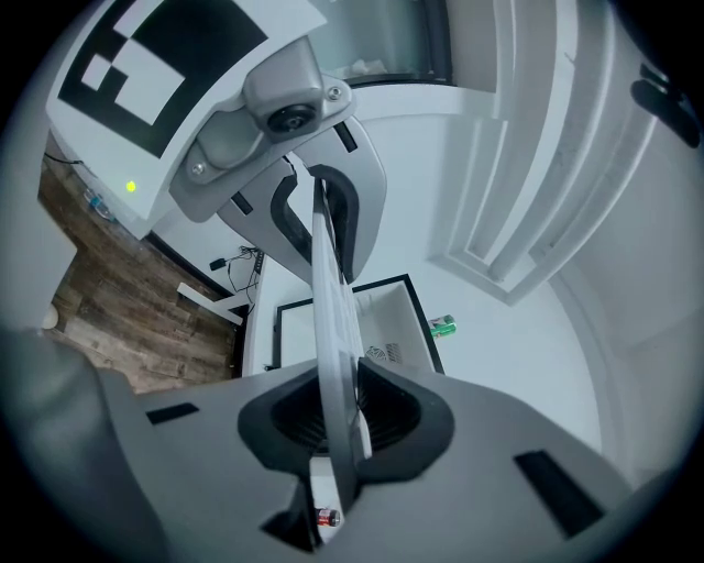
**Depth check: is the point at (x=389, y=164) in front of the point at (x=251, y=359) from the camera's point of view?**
no

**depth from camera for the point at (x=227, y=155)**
1.9 inches

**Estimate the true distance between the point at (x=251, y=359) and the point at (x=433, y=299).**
40.0 inches

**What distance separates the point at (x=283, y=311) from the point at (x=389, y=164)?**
27.5 inches

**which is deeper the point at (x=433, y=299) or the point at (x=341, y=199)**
the point at (x=433, y=299)

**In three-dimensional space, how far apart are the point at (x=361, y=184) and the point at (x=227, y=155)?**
2.6 inches

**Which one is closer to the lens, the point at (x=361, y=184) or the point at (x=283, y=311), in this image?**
the point at (x=361, y=184)

